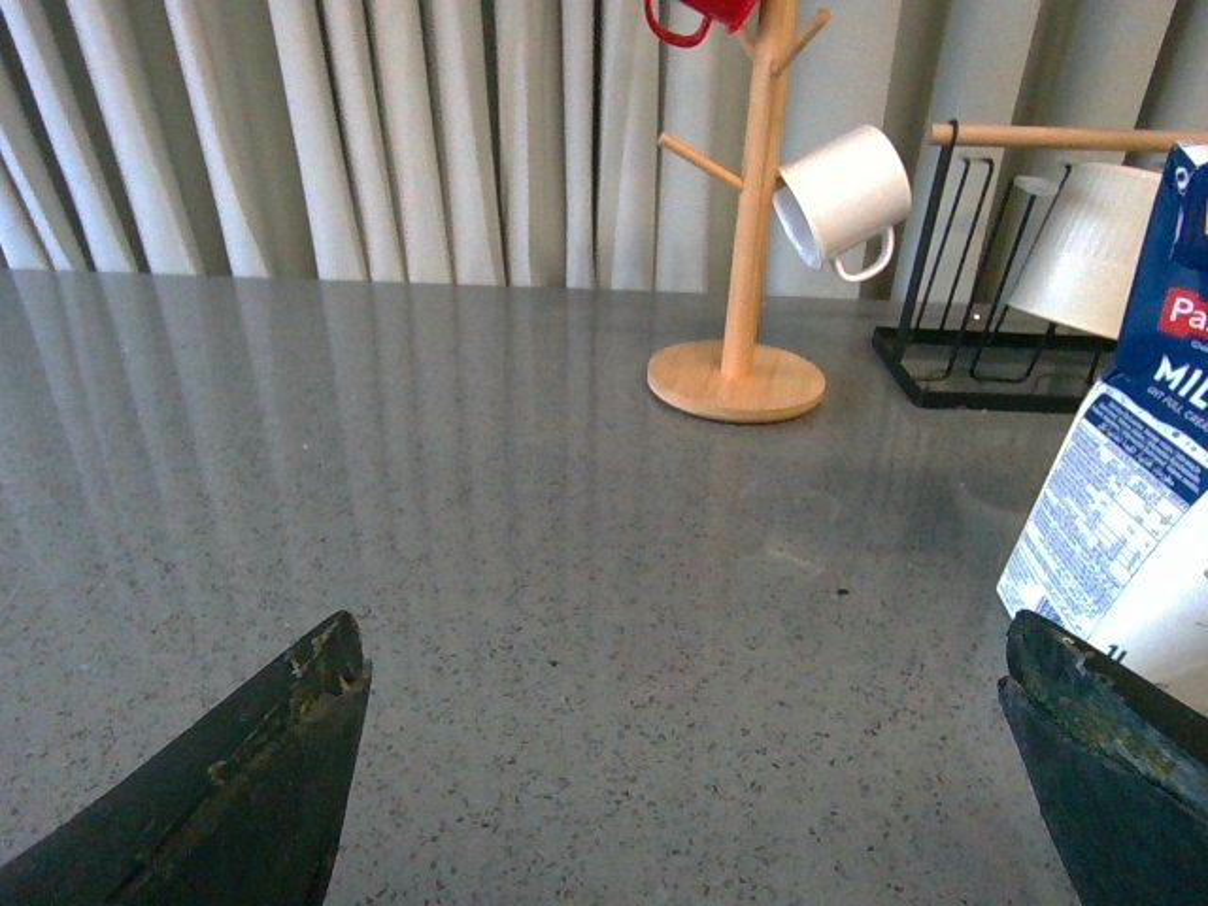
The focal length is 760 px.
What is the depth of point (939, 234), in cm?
61.1
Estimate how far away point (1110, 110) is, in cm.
61.7
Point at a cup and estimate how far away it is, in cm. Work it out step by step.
Location: (844, 197)
Opposite edges: (791, 239), (909, 179)
Size in the image = √((909 − 791)² + (239 − 179)²) = 132 px
Physical size ≈ 8.0 cm
Depth = focal length × physical size / size in the image = 760 × 8.0 / 132 = 46.1 cm
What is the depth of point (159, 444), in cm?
43.7
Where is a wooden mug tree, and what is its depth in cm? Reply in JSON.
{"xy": [731, 378], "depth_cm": 51.9}
